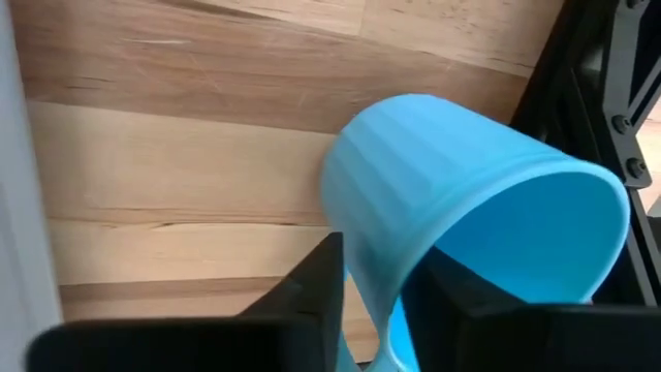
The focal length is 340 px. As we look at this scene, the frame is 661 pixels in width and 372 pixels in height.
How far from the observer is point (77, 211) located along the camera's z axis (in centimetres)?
13.7

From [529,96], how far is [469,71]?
38 mm

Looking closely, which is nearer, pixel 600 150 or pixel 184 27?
pixel 184 27

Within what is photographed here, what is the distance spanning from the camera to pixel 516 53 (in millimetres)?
165

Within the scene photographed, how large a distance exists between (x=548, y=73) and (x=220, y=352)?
0.622ft

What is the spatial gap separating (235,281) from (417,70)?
5.61 inches

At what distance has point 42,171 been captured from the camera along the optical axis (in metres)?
0.126

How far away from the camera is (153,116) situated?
129 millimetres

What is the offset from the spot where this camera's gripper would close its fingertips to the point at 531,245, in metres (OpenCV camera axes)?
(0.063, 0.004, 0.015)

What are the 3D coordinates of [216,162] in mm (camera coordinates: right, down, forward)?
(-53, -11, 146)

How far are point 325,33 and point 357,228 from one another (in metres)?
0.081

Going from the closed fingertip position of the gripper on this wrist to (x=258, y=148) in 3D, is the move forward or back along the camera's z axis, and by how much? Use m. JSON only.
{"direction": "forward", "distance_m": 0.040}

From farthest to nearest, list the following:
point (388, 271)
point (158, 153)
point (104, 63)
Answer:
point (158, 153) → point (104, 63) → point (388, 271)

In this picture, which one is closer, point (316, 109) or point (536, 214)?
point (536, 214)

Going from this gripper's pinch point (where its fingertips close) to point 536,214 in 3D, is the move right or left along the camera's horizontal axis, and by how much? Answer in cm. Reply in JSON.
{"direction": "right", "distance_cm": 6.2}

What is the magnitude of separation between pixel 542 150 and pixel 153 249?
162 millimetres

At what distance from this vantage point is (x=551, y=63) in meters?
0.163

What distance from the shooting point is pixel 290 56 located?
0.135 meters

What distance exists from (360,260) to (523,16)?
14.3 centimetres

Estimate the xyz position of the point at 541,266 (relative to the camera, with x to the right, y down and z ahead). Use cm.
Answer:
(7.5, 2.9, 12.2)

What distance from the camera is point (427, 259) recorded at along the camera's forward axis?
0.081m

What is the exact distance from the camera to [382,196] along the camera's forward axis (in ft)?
0.323

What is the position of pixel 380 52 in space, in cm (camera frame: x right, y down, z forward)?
(1.9, -5.9, 14.5)

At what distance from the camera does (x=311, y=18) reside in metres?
0.130

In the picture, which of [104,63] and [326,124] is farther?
[326,124]

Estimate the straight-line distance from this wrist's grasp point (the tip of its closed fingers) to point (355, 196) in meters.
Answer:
0.016

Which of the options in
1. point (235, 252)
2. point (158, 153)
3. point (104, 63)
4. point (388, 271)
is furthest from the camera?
point (235, 252)
